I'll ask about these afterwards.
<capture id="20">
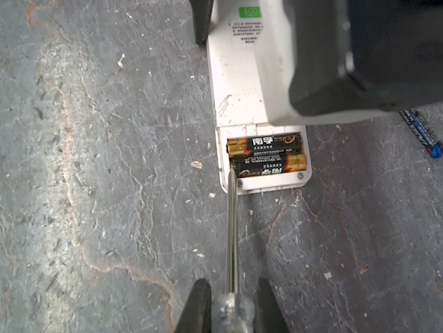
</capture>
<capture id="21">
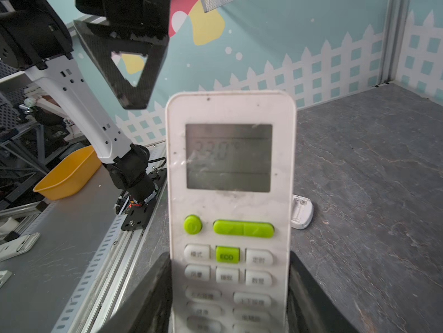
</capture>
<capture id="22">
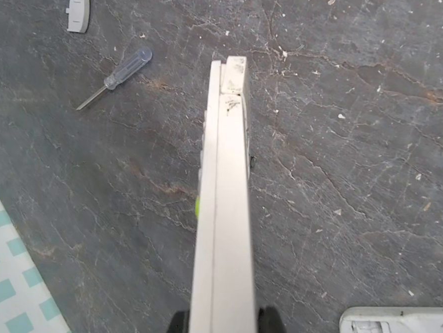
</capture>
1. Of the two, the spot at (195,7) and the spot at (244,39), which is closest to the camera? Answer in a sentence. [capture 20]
The spot at (195,7) is nearer the lens.
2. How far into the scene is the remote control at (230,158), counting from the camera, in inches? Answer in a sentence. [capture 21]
It's roughly 3.1 inches from the lens.
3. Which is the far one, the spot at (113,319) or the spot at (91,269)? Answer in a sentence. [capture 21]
The spot at (91,269) lies farther out.
